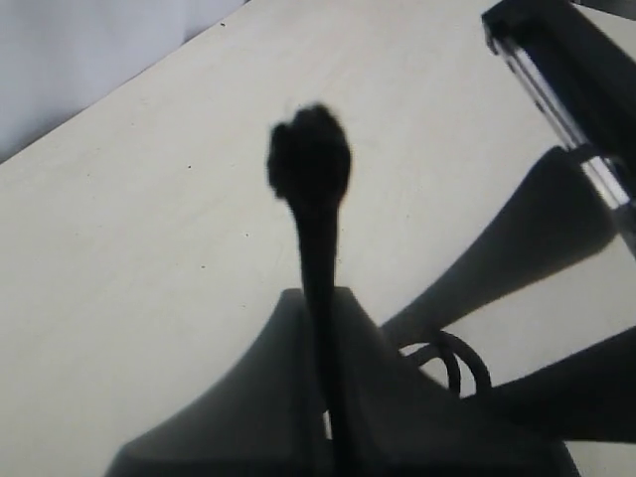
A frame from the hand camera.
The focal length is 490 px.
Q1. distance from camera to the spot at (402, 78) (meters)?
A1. Roughly 0.57 m from the viewpoint.

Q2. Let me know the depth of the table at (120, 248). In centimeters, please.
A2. It's 35 cm away.

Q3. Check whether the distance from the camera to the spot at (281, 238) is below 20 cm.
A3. No.

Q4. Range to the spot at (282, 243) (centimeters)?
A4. Looks like 37 cm.

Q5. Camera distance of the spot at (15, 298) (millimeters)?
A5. I'd say 316 mm.

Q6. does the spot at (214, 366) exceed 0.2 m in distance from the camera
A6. Yes.

